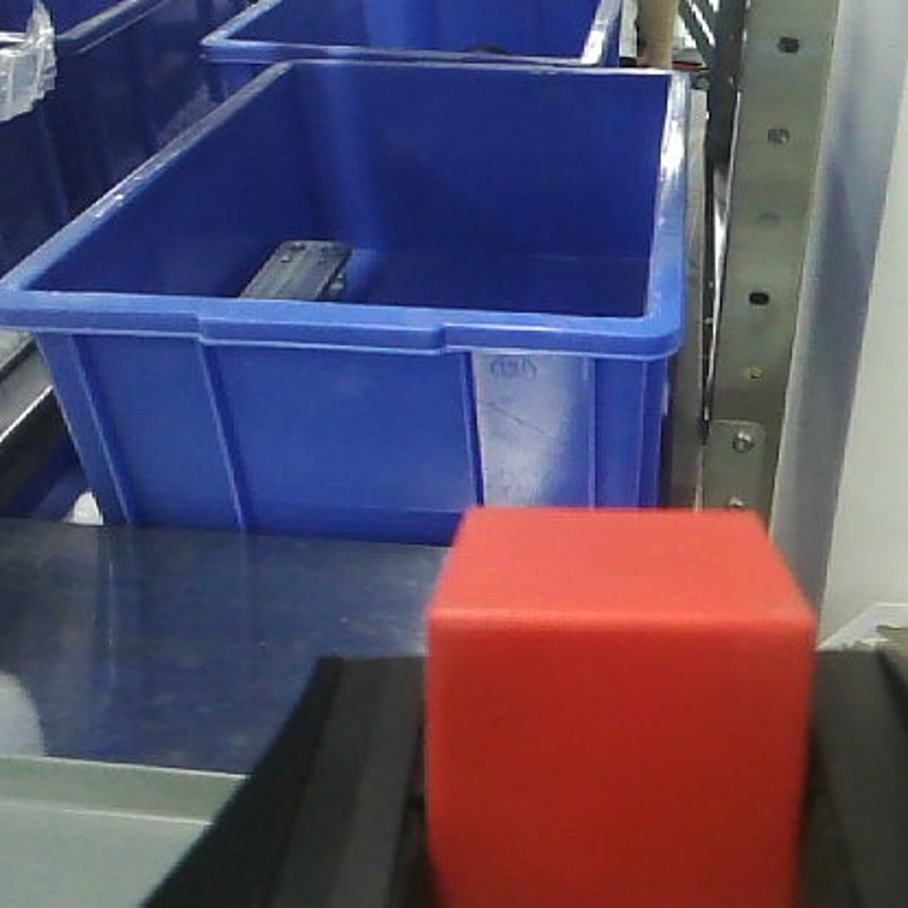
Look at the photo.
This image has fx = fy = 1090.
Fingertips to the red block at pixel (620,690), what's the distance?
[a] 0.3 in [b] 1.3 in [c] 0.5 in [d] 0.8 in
[b]
